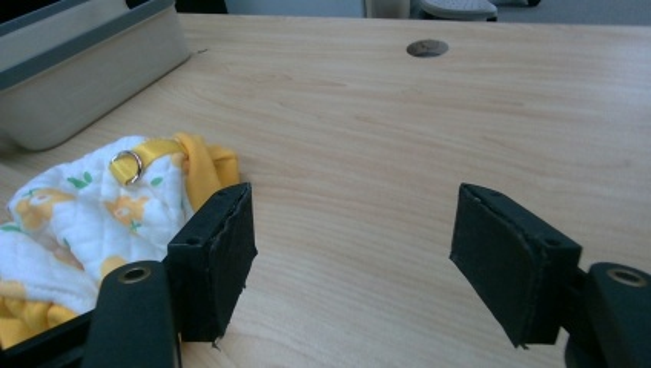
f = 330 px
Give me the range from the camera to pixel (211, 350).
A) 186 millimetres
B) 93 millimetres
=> A
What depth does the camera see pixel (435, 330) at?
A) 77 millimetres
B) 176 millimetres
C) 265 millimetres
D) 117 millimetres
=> B
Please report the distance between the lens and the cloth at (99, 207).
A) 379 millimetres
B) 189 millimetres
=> B
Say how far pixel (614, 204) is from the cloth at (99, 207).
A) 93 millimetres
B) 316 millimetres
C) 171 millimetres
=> B
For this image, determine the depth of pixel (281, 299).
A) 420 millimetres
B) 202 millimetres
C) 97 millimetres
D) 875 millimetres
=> B
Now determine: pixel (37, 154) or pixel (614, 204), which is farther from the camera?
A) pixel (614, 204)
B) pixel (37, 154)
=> B
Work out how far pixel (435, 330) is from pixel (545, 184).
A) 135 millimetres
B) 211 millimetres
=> A
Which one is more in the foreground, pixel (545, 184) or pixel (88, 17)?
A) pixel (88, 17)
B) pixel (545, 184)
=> B
